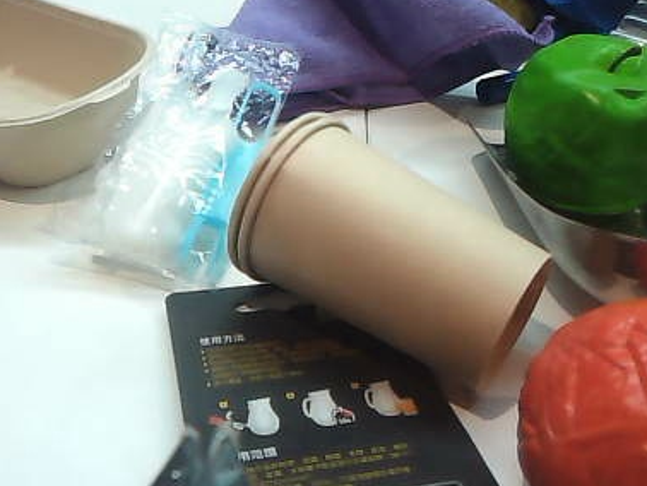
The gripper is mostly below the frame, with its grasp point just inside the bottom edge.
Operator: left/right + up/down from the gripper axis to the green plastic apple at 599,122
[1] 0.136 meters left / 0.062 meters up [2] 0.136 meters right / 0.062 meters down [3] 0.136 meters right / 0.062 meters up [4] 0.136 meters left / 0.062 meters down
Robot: 2
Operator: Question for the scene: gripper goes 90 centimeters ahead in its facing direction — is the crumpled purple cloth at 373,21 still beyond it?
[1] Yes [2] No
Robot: 2
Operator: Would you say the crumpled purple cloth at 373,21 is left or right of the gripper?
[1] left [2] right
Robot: 2
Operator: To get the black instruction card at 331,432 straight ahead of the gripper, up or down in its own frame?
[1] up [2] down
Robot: 2
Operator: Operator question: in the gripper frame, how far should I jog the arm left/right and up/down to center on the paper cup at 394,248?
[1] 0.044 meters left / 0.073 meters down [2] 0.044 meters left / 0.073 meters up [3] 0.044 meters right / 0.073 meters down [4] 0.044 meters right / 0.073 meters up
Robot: 3
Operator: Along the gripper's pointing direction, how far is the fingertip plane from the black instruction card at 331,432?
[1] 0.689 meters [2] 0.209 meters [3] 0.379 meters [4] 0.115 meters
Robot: 4
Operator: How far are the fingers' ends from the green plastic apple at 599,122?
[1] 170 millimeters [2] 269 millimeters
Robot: 2
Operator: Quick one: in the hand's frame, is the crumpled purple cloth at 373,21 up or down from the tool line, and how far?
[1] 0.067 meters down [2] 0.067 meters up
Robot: 1
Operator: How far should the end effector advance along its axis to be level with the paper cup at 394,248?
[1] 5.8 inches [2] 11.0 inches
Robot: 1
